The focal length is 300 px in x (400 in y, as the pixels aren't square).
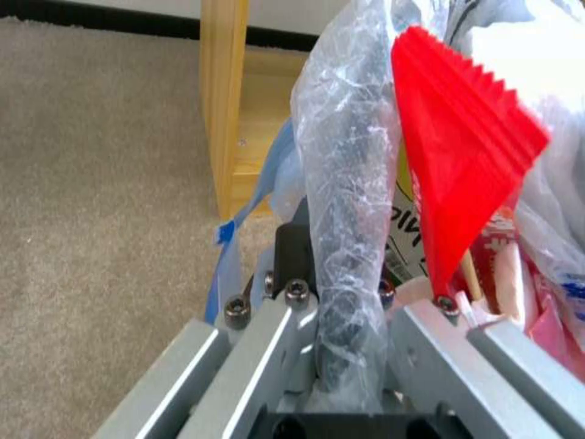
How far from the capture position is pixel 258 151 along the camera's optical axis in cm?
60.0

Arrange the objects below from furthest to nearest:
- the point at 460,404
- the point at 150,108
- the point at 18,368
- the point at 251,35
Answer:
the point at 251,35, the point at 150,108, the point at 18,368, the point at 460,404

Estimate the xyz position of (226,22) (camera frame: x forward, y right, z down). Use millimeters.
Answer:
(451, -104, -222)

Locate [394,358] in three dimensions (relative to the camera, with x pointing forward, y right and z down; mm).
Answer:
(93, 31, 33)

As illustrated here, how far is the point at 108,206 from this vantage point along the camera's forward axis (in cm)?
55.4

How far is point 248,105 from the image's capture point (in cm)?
68.5

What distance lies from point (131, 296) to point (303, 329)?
1.526 ft

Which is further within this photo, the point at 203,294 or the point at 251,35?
the point at 251,35

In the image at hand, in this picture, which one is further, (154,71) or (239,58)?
(154,71)

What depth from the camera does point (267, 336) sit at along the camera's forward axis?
0.267 ft

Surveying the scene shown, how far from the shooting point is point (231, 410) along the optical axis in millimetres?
64

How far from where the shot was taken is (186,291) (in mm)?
500

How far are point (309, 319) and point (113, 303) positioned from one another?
46.9cm

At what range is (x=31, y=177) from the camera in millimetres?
547

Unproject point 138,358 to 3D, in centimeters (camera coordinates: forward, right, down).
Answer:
(42.5, -22.6, 15.1)

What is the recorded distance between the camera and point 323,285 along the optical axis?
100 mm

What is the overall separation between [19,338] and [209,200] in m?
0.333

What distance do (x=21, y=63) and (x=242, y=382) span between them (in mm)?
961

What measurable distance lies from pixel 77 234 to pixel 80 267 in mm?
55

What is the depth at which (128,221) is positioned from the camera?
54.6cm

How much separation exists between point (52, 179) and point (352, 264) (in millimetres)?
664

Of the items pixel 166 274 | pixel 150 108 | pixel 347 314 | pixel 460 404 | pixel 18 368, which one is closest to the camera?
pixel 460 404

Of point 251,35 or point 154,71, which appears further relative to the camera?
point 251,35
